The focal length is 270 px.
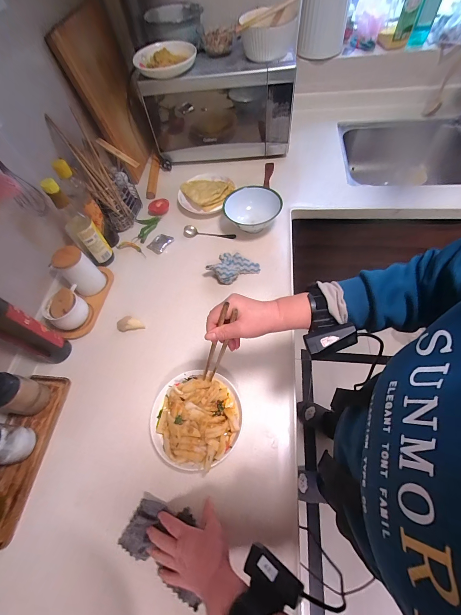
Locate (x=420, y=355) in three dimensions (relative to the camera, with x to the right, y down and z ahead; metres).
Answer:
(0.178, 0.045, 0.250)

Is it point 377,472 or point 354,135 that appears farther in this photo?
point 354,135

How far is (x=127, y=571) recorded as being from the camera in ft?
1.409

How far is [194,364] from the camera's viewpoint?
0.590m

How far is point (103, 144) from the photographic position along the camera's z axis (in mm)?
696

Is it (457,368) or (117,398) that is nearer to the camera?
(457,368)

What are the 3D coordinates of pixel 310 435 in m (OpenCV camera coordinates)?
(0.380, 0.608, 1.268)

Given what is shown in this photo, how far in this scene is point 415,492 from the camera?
199mm

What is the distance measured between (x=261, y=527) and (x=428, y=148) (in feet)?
4.680

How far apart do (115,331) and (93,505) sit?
345mm

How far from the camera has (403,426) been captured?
0.230 meters

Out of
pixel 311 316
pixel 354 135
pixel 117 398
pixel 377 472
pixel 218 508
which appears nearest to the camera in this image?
pixel 377 472

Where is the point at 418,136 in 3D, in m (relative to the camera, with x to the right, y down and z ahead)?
(0.765, -0.695, 1.084)

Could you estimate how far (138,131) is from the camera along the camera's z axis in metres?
0.950

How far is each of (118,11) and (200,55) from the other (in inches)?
11.97

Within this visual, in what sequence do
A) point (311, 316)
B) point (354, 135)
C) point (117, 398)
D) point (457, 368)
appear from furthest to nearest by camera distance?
1. point (354, 135)
2. point (117, 398)
3. point (311, 316)
4. point (457, 368)

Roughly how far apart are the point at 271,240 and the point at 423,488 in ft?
2.157

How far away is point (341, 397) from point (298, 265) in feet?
2.083

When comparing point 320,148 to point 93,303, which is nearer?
point 93,303

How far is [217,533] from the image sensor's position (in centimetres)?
39.7

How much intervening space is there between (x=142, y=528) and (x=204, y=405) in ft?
0.712

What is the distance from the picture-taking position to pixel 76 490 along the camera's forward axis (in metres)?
0.492

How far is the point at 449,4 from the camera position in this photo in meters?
0.921
